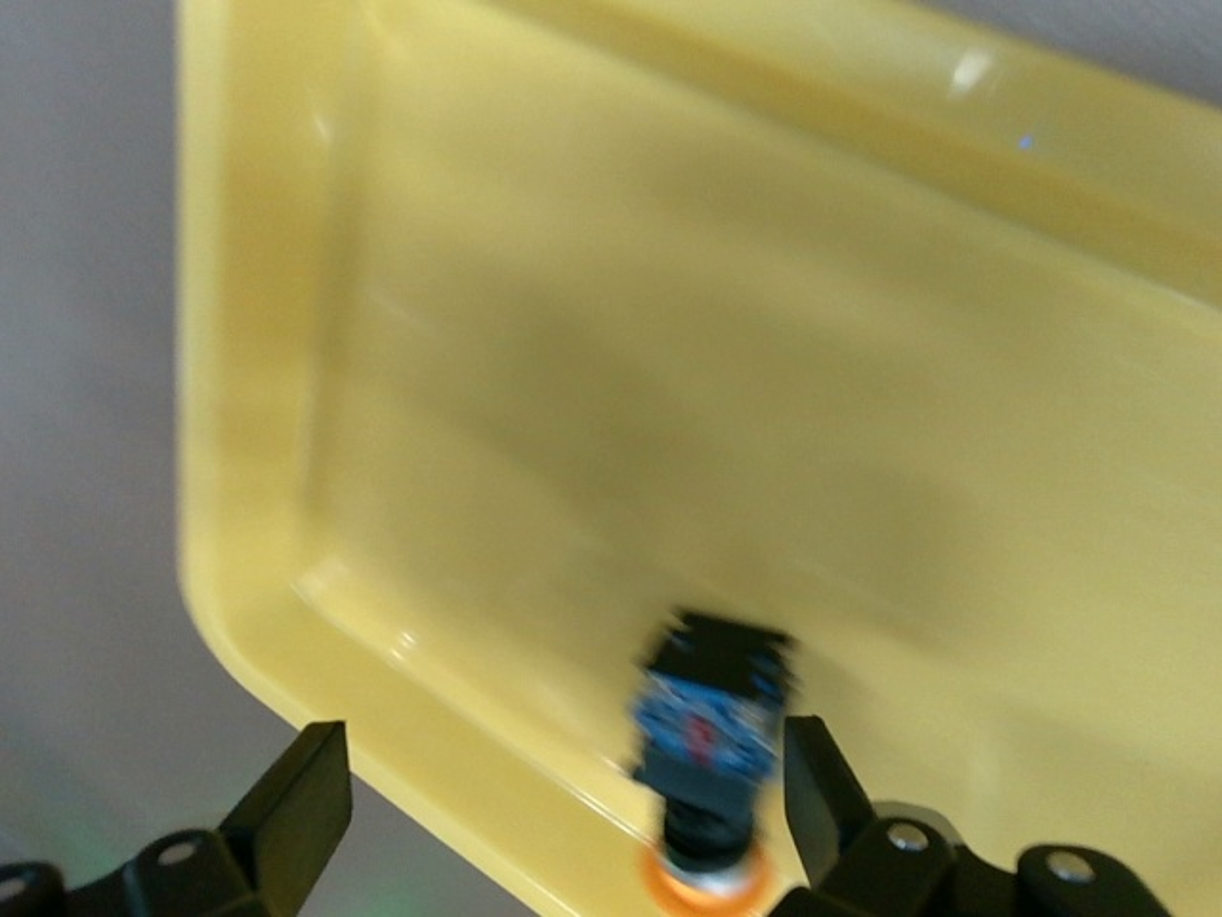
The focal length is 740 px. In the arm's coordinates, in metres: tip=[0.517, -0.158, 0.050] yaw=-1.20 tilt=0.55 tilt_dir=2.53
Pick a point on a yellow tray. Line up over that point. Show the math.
Yellow tray: at (799, 316)
Spot straight below the gripper: (662, 604)
Error right in the picture ≈ 0.032 m
Error up in the picture ≈ 0.084 m
Picture right, in the arm's axes = (cos(yaw), sin(yaw)) = (cos(-1.20), sin(-1.20)) = (0.362, -0.932)
Picture up, in the arm's axes = (-sin(yaw), cos(yaw)) = (0.932, 0.362)
Move = error right × picture right + error up × picture up = 0.032 × (0.362, -0.932) + 0.084 × (0.932, 0.362) = (0.090, 0.001) m
Goal = tip + move = (0.517, -0.158) + (0.090, 0.001) = (0.607, -0.157) m
Length of the move = √(0.090² + 0.001²) = 0.090 m
Lined up to begin with (within 0.02 m)? 0.090 ≥ 0.02, so no
